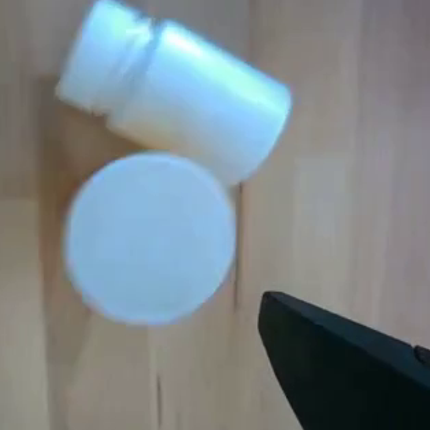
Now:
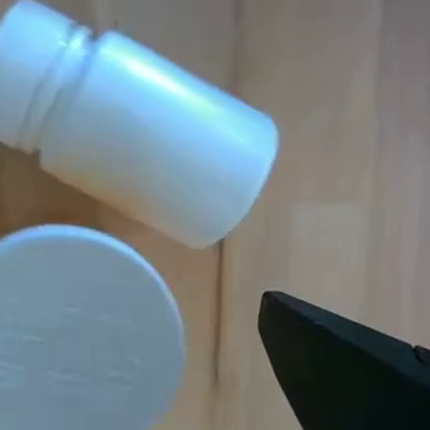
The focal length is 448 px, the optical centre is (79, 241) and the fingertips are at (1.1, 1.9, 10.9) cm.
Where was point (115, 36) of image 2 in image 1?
[172, 23]
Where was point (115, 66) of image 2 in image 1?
[173, 47]
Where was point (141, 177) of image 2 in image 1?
[190, 131]
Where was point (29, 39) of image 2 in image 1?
[109, 28]
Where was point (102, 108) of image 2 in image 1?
[163, 80]
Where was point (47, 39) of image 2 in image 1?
[122, 28]
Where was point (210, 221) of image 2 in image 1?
[237, 164]
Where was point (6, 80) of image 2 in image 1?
[91, 60]
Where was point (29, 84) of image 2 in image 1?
[108, 62]
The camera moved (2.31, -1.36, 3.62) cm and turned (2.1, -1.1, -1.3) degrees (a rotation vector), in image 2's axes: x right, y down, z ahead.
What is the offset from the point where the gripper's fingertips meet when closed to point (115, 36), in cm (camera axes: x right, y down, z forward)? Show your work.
Same point in image 1: (172, 23)
Lens distortion: small
Without the rotation = (172, 23) rotated by (-2.1, 1.1, 1.3) degrees = (184, 44)
Parallax in x = 184 - 115 = 69 px
Pixels from centre = 184 - 79 = 105 px
Depth = (focal length · move right - pixels from centre · move ahead) / parallax = (448 · 2.31 - 105 · 3.62) / 69 = (1034.88 - 380.1) / 69 = 654.78 / 69 = 9.5 cm
Right of the camera = (x - centre x) · depth / focal length = (115 - 79) · 9.5 / 448 = 0.8 cm
Down from the camera = (y - centre y) · depth / focal length = (36 - 241) · 9.5 / 448 = -4.3 cm
Offset = (right, down, depth) - fingertips = (0.8, -4.3, 9.5) - (1.1, 1.9, 10.9) = (-0.3, -6.2, -1.4) cm
Between the fingers? no
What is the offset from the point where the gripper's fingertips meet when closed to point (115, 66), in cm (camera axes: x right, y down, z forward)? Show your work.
Same point in image 1: (173, 47)
Lens distortion: small
Without the rotation = (173, 47) rotated by (-2.1, 1.1, 1.3) degrees = (185, 68)
Parallax in x = 185 - 115 = 70 px
Pixels from centre = 185 - 79 = 106 px
Depth = (focal length · move right - pixels from centre · move ahead) / parallax = (448 · 2.31 - 106 · 3.62) / 70 = (1034.88 - 383.72) / 70 = 651.16 / 70 = 9.3 cm
Right of the camera = (x - centre x) · depth / focal length = (115 - 79) · 9.3 / 448 = 0.7 cm
Down from the camera = (y - centre y) · depth / focal length = (66 - 241) · 9.3 / 448 = -3.6 cm
Offset = (right, down, depth) - fingertips = (0.7, -3.6, 9.3) - (1.1, 1.9, 10.9) = (-0.4, -5.5, -1.6) cm
Between the fingers? no
